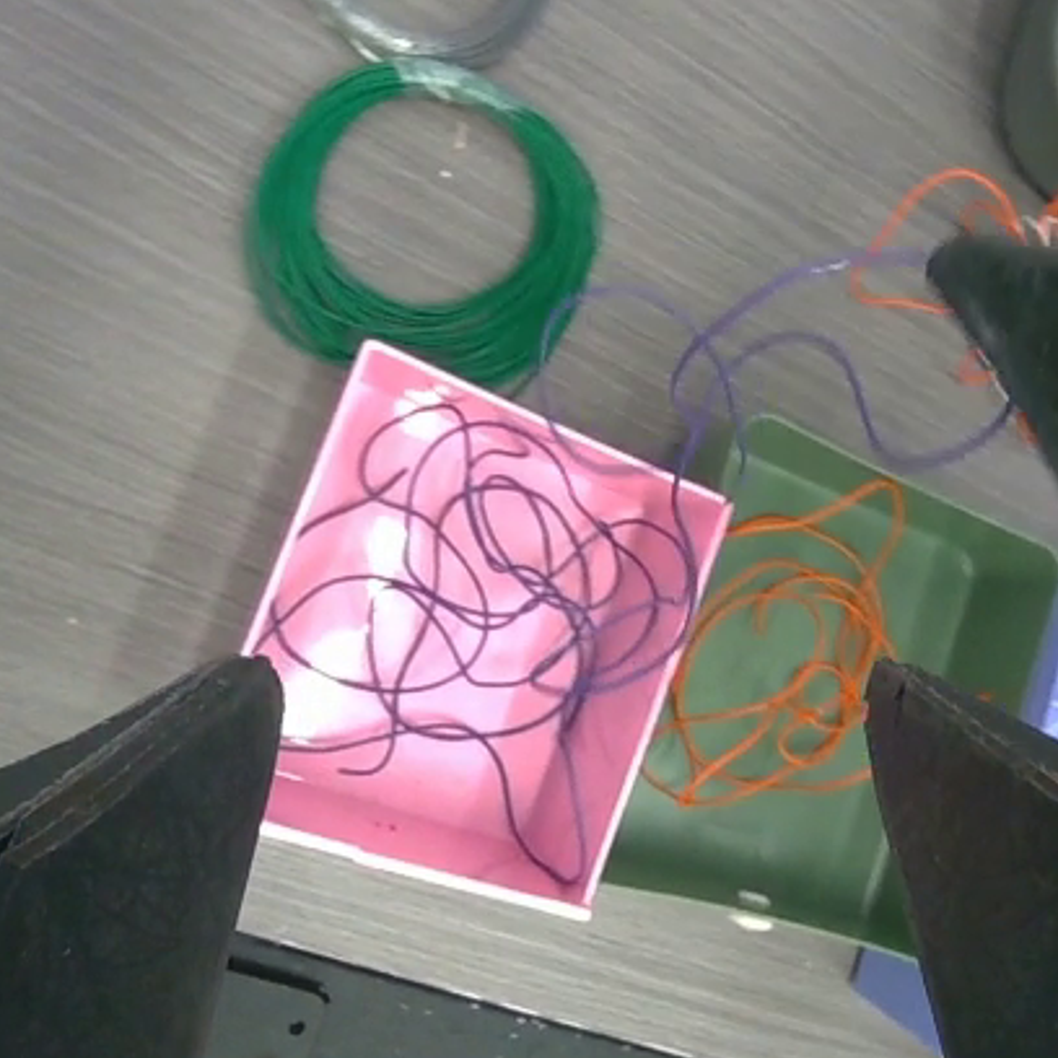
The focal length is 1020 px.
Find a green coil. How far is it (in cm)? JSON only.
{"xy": [483, 335], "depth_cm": 42.3}
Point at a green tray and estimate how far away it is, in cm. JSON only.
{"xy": [968, 589], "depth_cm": 51.8}
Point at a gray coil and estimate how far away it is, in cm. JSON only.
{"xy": [483, 40], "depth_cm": 41.5}
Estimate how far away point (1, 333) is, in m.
0.366
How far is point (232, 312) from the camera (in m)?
0.393
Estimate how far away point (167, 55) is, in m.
0.381
